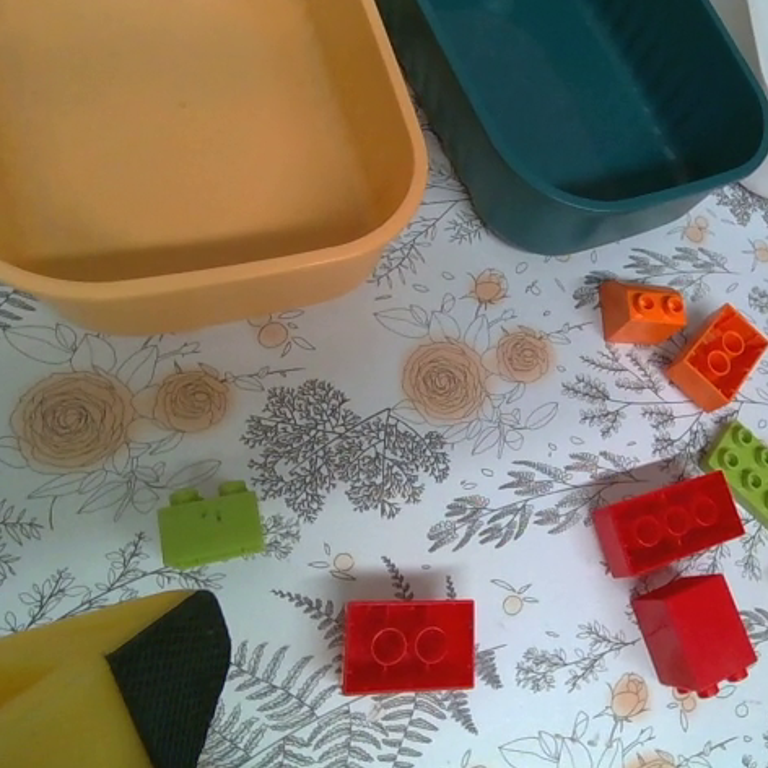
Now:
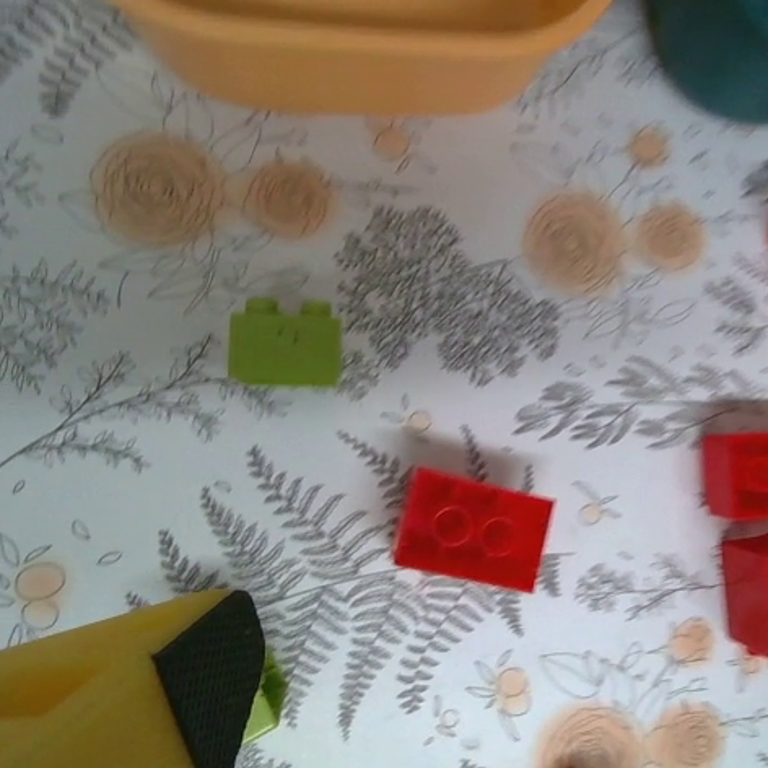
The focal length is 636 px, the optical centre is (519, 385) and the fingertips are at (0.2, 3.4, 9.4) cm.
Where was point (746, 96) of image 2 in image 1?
[552, 237]
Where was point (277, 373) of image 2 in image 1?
[208, 552]
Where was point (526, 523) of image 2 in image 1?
[454, 626]
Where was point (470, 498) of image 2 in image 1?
[399, 617]
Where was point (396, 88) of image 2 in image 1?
[266, 297]
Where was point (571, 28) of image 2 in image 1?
[399, 222]
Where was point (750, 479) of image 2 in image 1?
[637, 539]
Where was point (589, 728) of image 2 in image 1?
out of view
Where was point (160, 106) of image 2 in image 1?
[65, 350]
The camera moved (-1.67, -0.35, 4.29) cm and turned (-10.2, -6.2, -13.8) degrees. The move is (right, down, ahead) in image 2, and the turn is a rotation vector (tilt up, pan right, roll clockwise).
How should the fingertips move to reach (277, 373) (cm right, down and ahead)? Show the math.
Same point in image 1: (208, 552)
Lens distortion: small
Without the rotation = (208, 552) rotated by (10.2, 6.2, 13.8) degrees = (279, 366)
Parallax in y = 366 - 373 = -7 px, too small to triangulate
Estimated depth ~ 18.6 cm
Right of the camera = (x - centre x) * depth / focal length = (277 - 519) * 18.6 / 636 = -7.1 cm
Down from the camera = (y - centre y) * depth / focal length = (373 - 385) * 18.6 / 636 = -0.4 cm
Offset = (right, down, depth) - fingertips = (-7.1, -0.4, 18.6) - (0.2, 3.4, 9.4) = (-7.3, -3.8, 9.2) cm
Is that point where the fingertips would close? no
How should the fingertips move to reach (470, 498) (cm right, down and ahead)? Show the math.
Same point in image 1: (399, 617)
Lens distortion: small
Without the rotation = (399, 617) rotated by (10.2, 6.2, 13.8) degrees = (437, 469)
Parallax in x = 437 - 470 = -33 px
Pixels from centre = 437 - 519 = -82 px
Depth = (focal length * move right - pixels from centre * move ahead) / parallax = (636 * (-1.67) - (-82) * 4.29) / (-33) = (-1062.12 - (-351.78)) / (-33) = -710.34 / (-33) = 21.5 cm
Right of the camera = (x - centre x) * depth / focal length = (470 - 519) * 21.5 / 636 = -1.7 cm
Down from the camera = (y - centre y) * depth / focal length = (498 - 385) * 21.5 / 636 = 3.8 cm
Offset = (right, down, depth) - fingertips = (-1.7, 3.8, 21.5) - (0.2, 3.4, 9.4) = (-1.9, 0.4, 12.1) cm
Is that point where the fingertips would close? no
